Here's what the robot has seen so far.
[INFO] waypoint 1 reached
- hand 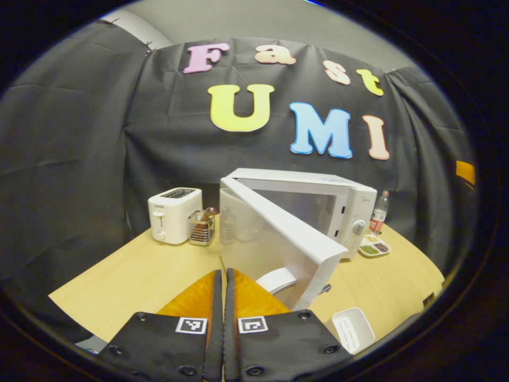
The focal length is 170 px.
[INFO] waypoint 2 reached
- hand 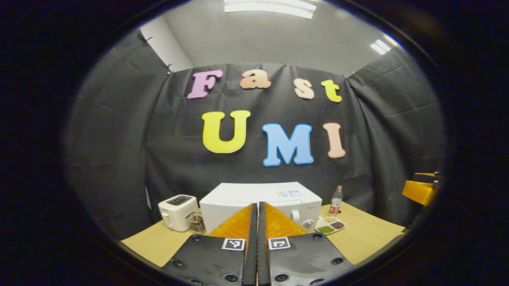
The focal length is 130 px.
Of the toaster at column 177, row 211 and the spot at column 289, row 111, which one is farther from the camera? The spot at column 289, row 111.
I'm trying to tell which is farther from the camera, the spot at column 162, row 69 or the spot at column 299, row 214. The spot at column 162, row 69.
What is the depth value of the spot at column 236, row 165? 32.4 inches.
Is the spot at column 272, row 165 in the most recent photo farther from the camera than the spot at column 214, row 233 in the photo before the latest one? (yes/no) Yes.
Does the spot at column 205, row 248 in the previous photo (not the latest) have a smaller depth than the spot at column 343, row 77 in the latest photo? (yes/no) Yes.
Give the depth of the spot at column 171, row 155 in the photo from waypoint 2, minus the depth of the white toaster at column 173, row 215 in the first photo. 11.4 inches.
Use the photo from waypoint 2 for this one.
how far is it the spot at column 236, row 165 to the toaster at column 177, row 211 19.6 inches.
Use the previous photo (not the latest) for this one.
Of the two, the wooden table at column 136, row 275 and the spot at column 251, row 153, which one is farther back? The spot at column 251, row 153.
